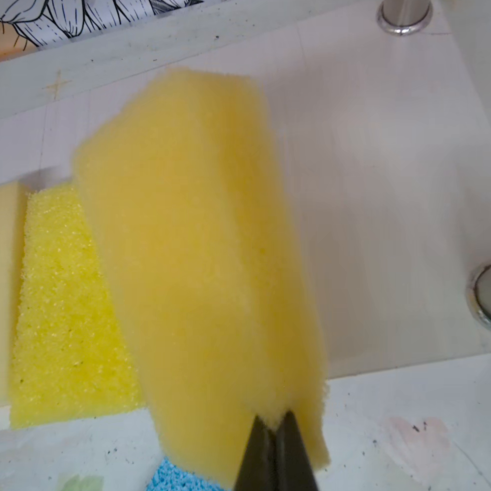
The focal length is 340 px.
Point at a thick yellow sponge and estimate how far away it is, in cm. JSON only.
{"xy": [72, 377], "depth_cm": 15.8}
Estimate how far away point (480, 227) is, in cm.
15.9
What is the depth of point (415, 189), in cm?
17.0
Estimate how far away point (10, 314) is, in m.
0.17
